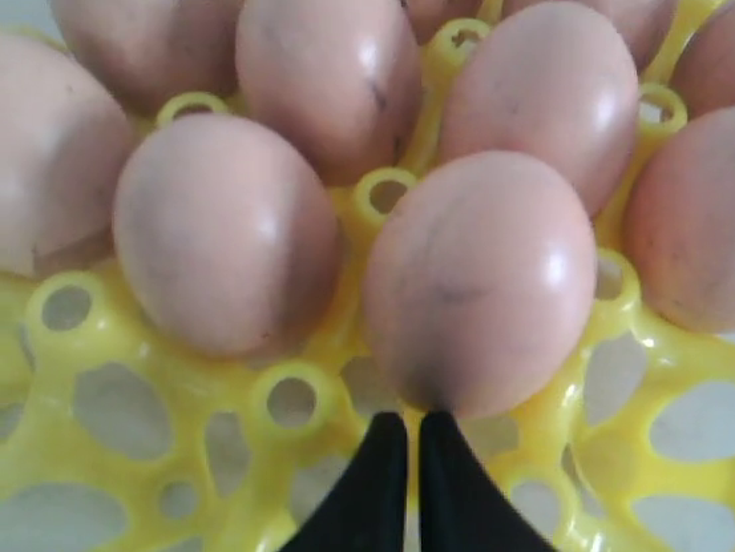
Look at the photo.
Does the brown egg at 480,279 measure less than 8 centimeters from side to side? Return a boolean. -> true
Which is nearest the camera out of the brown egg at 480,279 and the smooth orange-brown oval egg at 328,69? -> the brown egg
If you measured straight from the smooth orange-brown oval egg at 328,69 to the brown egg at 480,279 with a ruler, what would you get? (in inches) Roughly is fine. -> 2 inches
